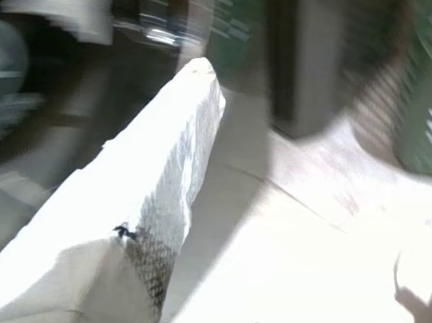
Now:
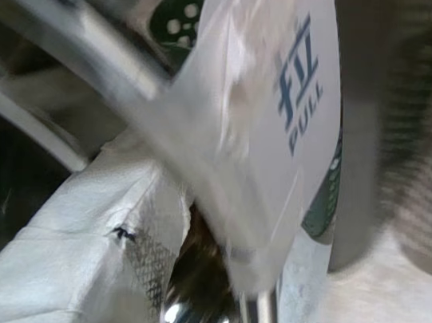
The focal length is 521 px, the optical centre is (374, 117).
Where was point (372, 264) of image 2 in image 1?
[328, 141]
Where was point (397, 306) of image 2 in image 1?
[342, 175]
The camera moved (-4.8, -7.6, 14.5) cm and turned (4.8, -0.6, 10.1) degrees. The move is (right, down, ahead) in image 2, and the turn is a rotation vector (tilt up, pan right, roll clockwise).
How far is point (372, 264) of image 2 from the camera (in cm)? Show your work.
Same point in image 1: (328, 141)
Lens distortion: small
Without the rotation = (328, 141) rotated by (-4.8, 0.6, -10.1) degrees = (342, 192)
Disparity in y = 192 − 264 = -72 px
Pixels from centre = 192 − 117 = 75 px
Depth = (focal length × move down − pixels from centre × move ahead) / disparity = (521 × (-7.6) − 75 × 14.5) / (-72) = (-3959.6 − 1087.5) / (-72) = -5047.1 / (-72) = 70.1 cm
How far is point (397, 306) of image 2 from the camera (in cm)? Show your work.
Same point in image 1: (342, 175)
Lens distortion: small
Without the rotation = (342, 175) rotated by (-4.8, 0.6, -10.1) degrees = (362, 224)
Disparity in y = 224 − 306 = -82 px
Pixels from centre = 224 − 117 = 107 px
Depth = (focal length × move down − pixels from centre × move ahead) / disparity = (521 × (-7.6) − 107 × 14.5) / (-82) = (-3959.6 − 1551.5) / (-82) = -5511.1 / (-82) = 67.2 cm
